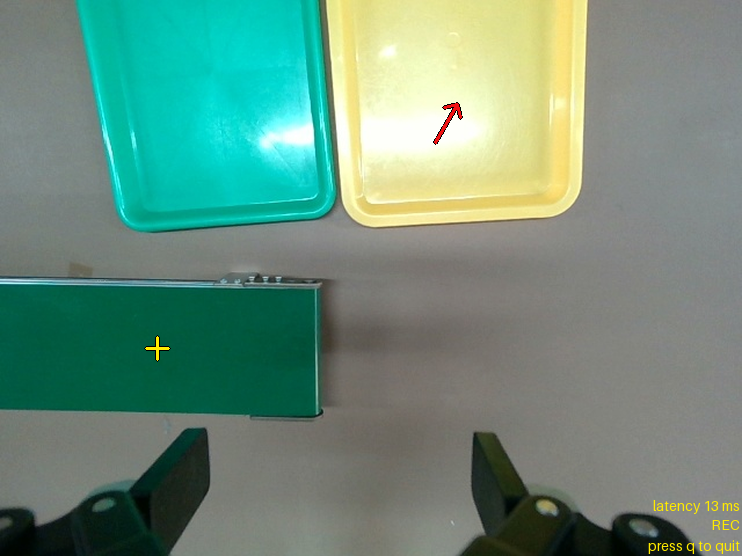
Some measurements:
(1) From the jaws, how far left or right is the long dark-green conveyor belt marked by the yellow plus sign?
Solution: My estimate is 0.226 metres to the left.
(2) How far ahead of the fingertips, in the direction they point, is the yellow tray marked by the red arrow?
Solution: 0.364 metres forward.
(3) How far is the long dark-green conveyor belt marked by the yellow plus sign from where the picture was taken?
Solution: 0.495 metres, roughly.
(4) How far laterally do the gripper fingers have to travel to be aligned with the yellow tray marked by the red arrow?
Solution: Close to 0.108 metres to the right.
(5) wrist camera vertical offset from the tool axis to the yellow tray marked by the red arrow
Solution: 0.216 metres up relative to the gripper axis.
